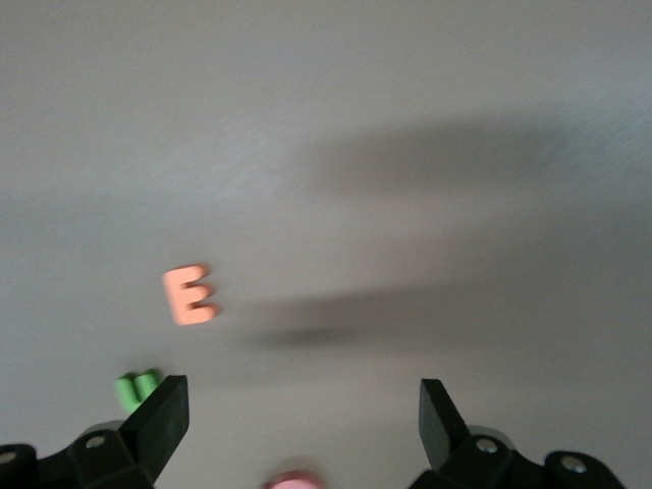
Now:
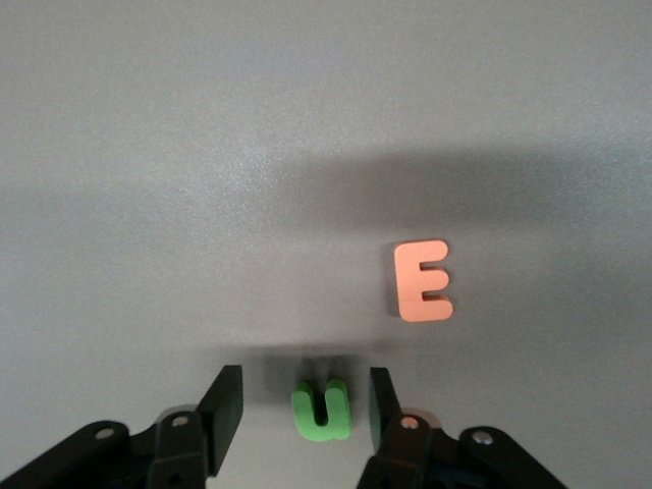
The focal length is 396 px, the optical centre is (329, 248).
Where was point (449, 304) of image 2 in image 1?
[208, 310]
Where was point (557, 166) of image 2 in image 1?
[269, 207]
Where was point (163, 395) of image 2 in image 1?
[30, 391]
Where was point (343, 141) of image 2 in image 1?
[122, 200]
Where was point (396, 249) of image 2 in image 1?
[166, 274]
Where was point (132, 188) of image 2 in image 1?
out of view
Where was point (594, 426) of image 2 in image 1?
[330, 389]
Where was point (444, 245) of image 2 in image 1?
[197, 269]
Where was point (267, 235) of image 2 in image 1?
[83, 270]
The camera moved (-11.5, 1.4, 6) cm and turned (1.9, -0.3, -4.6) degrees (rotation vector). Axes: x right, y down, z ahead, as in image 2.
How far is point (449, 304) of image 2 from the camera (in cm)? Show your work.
Match in image 1: (208, 310)
Lens distortion: small
With the camera's turn undone = (208, 310) rotated by (-1.9, 0.3, 4.6) degrees = (204, 314)
Parallax in x = 204 - 449 = -245 px
Pixels from centre = 204 - 329 = -125 px
Depth = (focal length × move right - pixels from centre × move ahead) / parallax = (396 × (-11.5) - (-125) × 6) / (-245) = (-4554 - (-750)) / (-245) = -3804 / (-245) = 15.5 cm
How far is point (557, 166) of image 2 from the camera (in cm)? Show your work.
Match in image 1: (269, 207)
Lens distortion: small
With the camera's turn undone = (269, 207) rotated by (-1.9, 0.3, 4.6) degrees = (274, 216)
Parallax in x = 274 - 557 = -283 px
Pixels from centre = 274 - 329 = -55 px
Depth = (focal length × move right - pixels from centre × move ahead) / parallax = (396 × (-11.5) - (-55) × 6) / (-283) = (-4554 - (-330)) / (-283) = -4224 / (-283) = 14.9 cm
